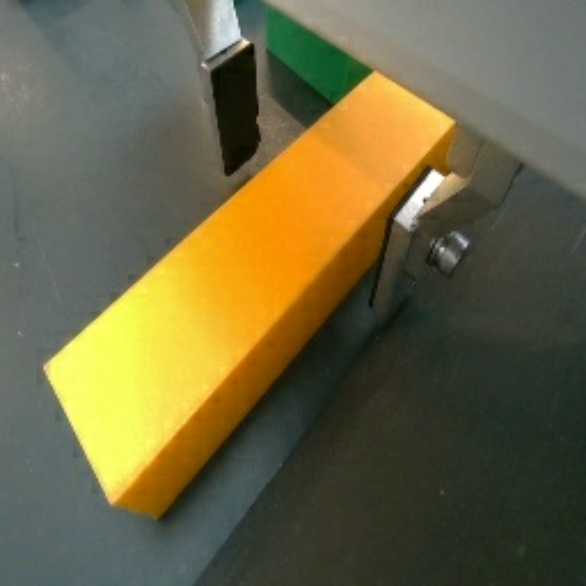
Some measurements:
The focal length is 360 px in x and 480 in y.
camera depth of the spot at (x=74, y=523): 12 cm
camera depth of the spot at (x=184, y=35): 22 cm
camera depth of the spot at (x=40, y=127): 19 cm
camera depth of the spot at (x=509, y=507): 7 cm
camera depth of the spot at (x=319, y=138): 13 cm
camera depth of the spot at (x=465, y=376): 10 cm
